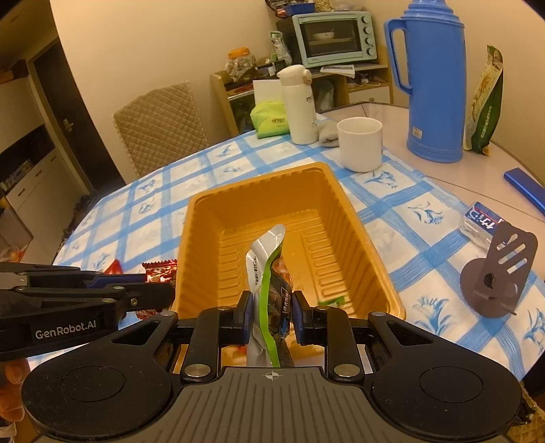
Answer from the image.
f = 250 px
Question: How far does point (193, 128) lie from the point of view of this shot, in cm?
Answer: 118 centimetres.

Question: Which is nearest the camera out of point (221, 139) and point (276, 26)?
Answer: Point (276, 26).

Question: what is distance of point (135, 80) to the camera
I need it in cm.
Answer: 107 centimetres.

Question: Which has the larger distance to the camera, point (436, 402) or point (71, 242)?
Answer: Point (71, 242).

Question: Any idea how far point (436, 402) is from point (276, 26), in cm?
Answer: 160 centimetres.

